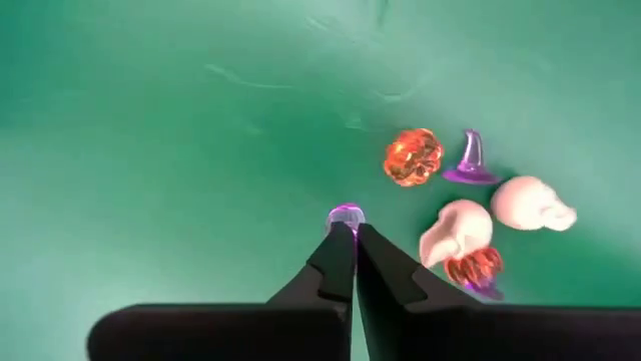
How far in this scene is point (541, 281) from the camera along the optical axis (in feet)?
0.474

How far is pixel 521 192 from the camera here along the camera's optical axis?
0.125 meters

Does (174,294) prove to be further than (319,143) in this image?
Yes

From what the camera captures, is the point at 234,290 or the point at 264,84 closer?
the point at 264,84

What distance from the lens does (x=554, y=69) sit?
0.119 meters

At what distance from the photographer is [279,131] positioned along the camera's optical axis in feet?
0.420

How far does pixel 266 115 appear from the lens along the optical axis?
126 mm

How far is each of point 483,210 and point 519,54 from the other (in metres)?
0.059

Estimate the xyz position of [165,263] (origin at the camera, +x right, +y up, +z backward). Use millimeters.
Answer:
(-71, -37, -146)

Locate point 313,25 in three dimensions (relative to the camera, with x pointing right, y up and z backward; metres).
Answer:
(-0.003, 0.057, -0.117)

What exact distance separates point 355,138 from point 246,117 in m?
0.043

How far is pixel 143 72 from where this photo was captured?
4.83 inches

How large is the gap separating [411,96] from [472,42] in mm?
28

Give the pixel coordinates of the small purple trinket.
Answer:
[344,215]

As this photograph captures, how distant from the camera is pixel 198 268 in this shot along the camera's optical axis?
0.481 feet

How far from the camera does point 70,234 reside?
14.3 cm

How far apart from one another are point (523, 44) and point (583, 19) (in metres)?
0.021

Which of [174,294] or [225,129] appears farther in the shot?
[174,294]
